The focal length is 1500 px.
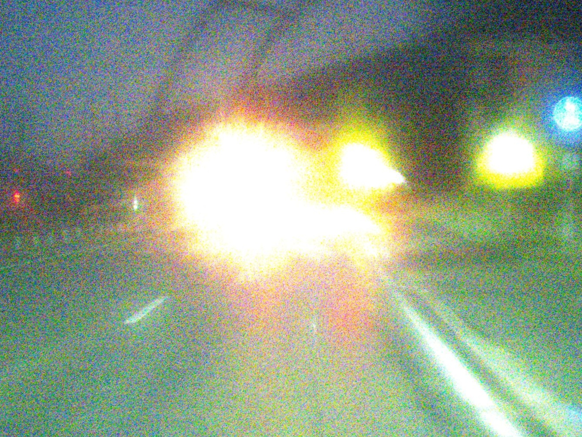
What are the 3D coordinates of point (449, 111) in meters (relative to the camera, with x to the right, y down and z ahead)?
(3.81, -2.56, 35.97)

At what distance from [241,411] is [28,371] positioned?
101 inches

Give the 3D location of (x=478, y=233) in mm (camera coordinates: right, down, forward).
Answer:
(4532, 356, 36142)

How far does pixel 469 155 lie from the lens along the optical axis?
36.1m

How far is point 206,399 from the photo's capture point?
11504 millimetres

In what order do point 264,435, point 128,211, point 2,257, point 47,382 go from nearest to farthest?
point 264,435 → point 47,382 → point 2,257 → point 128,211

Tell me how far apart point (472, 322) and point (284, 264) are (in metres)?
11.0

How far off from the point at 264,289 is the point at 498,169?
11.4 m

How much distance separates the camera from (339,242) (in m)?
26.0

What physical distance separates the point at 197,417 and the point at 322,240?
50.8 ft

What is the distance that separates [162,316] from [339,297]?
7.43 m

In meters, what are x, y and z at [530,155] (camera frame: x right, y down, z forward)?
(5.75, -1.49, 35.97)

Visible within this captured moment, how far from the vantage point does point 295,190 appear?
26.2 m

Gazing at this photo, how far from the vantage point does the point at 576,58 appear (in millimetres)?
27898

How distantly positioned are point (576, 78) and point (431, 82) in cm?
852

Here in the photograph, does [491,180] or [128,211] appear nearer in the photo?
[491,180]

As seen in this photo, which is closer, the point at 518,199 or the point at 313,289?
the point at 313,289

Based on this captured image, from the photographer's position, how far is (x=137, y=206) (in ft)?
170

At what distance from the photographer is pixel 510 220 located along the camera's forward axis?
3606cm

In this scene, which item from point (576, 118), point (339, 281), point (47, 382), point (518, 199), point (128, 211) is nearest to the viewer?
point (47, 382)

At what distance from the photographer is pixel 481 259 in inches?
1420

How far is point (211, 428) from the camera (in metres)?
10.4

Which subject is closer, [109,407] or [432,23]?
[109,407]
